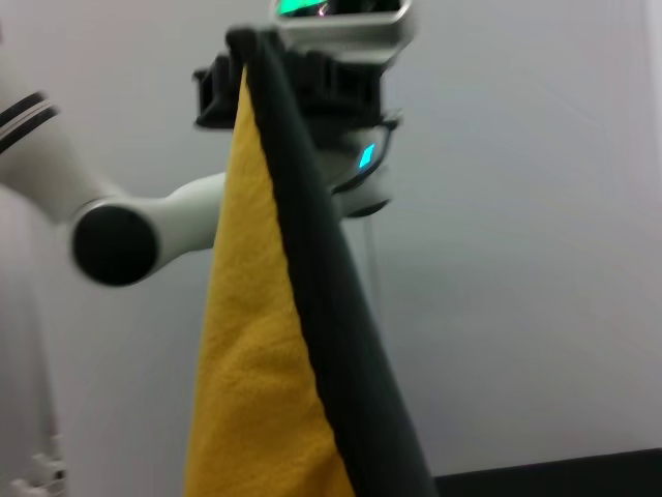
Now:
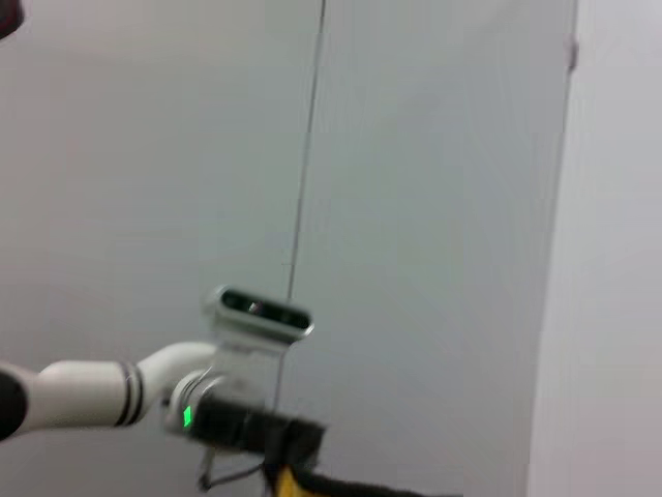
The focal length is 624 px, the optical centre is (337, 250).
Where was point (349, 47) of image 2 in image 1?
out of view
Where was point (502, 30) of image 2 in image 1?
out of view
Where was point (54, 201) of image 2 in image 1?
[95, 116]
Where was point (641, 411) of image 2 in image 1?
out of view
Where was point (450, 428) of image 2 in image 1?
[564, 272]
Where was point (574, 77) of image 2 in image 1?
out of view
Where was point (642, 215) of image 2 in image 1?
out of view
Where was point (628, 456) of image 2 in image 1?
out of view
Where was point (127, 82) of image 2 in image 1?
out of view
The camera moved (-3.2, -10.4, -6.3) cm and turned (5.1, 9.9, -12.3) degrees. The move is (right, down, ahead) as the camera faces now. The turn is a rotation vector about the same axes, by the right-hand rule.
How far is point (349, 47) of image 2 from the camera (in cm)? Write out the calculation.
Match in image 1: out of view, so can't triangulate
Estimated depth ~ 85.8 cm
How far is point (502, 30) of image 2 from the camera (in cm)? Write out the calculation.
Match in image 1: out of view, so can't triangulate
Estimated depth ~ 92.0 cm
